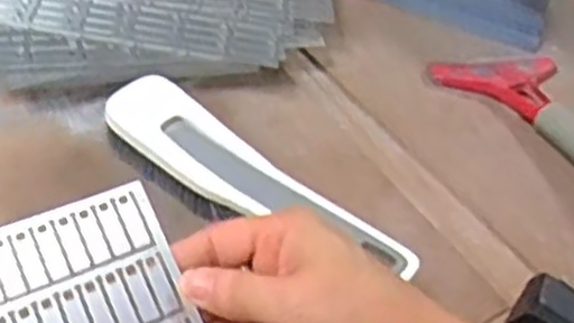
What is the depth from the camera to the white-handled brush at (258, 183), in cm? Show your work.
Edges: (129, 83), (410, 280)
Actual span parallel to the image plane ≈ 19.2 cm
Apparent span = √((410 - 129)² + (280 - 83)²) = 343 px
Focal length ≈ 810 px
Distance = focal length × actual span / apparent span = 810 × 19.2 / 343 = 45.3 cm
